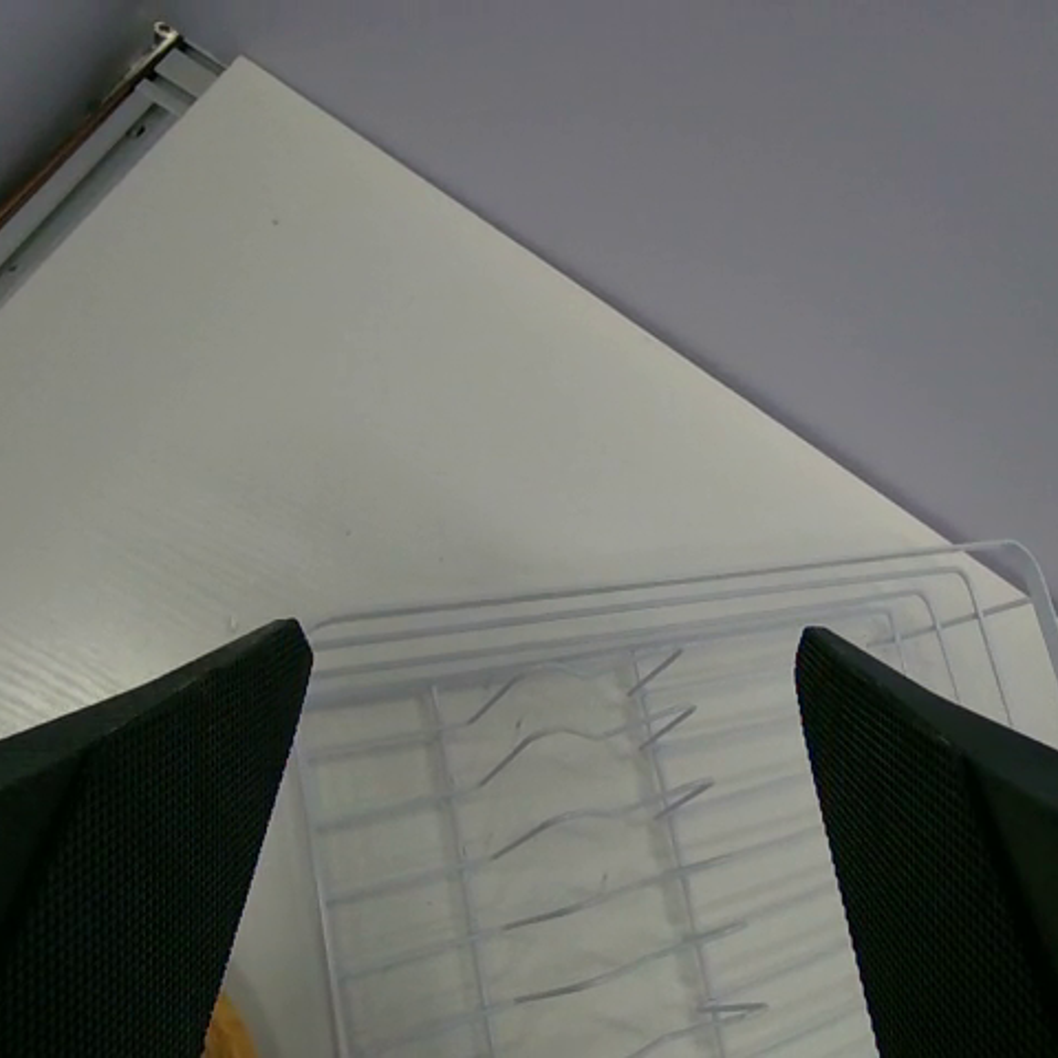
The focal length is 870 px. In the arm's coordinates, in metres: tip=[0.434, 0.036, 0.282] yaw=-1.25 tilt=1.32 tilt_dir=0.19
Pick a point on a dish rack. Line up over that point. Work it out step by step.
Dish rack: at (571, 854)
Going straight down, the gripper lands at: (288, 790)
Gap right in the image ≈ 0.136 m
Gap up in the image ≈ -0.021 m
Image right, in the arm's axes = (cos(yaw), sin(yaw)) = (cos(-1.25), sin(-1.25)) = (0.315, -0.949)
Image up, in the arm's axes = (-sin(yaw), cos(yaw)) = (0.949, 0.315)
Move = gap right × image right + gap up × image up = 0.136 × (0.315, -0.949) + (-0.021) × (0.949, 0.315) = (0.023, -0.136) m
New position = tip + move = (0.434, 0.036) + (0.023, -0.136) = (0.457, -0.100) m
Length of the move = √(0.023² + (-0.136)²) = 0.138 m
Lined up before the move (within 0.02 m)? 0.138 ≥ 0.02, so no
